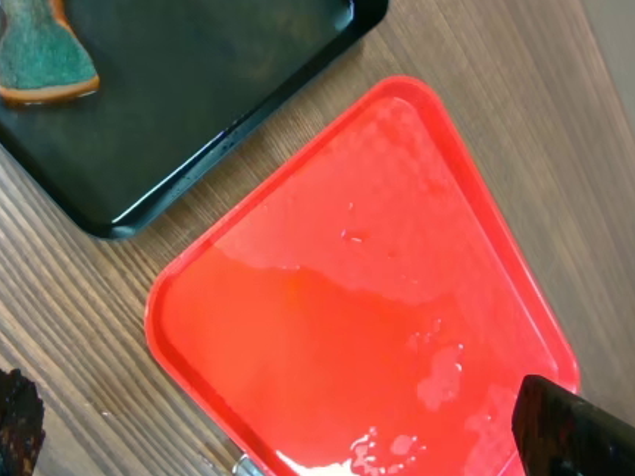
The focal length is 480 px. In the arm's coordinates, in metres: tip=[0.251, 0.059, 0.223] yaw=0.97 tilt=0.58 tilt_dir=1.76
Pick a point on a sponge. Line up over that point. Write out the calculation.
Sponge: at (46, 72)
Where the gripper would land: (120, 266)
Gap right in the picture: about -0.043 m
Gap up in the picture: about 0.110 m
Picture right, in the arm's axes = (cos(yaw), sin(yaw)) = (cos(0.97), sin(0.97)) = (0.565, 0.825)
Picture up, in the arm's axes = (-sin(yaw), cos(yaw)) = (-0.825, 0.565)
Move = gap right * picture right + gap up * picture up = -0.043 * (0.565, 0.825) + 0.110 * (-0.825, 0.565) = (-0.115, 0.027) m
New position = tip + move = (0.251, 0.059) + (-0.115, 0.027) = (0.136, 0.086) m
Distance to move = sqrt((-0.115)^2 + 0.027^2) = 0.118 m
Lined up before moving (within 0.02 m)? 0.118 >= 0.02, so no
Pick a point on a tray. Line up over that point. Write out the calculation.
Tray: at (353, 328)
Where the gripper would land: (120, 266)
Gap right in the picture: about 0.181 m
Gap up in the picture: about -0.058 m
Picture right, in the arm's axes = (cos(yaw), sin(yaw)) = (cos(0.97), sin(0.97)) = (0.565, 0.825)
Picture up, in the arm's axes = (-sin(yaw), cos(yaw)) = (-0.825, 0.565)
Move = gap right * picture right + gap up * picture up = 0.181 * (0.565, 0.825) + (-0.058) * (-0.825, 0.565) = (0.150, 0.117) m
New position = tip + move = (0.251, 0.059) + (0.150, 0.117) = (0.401, 0.176) m
Distance to move = sqrt(0.150^2 + 0.117^2) = 0.190 m
Lined up before moving (within 0.02 m)? 0.190 >= 0.02, so no
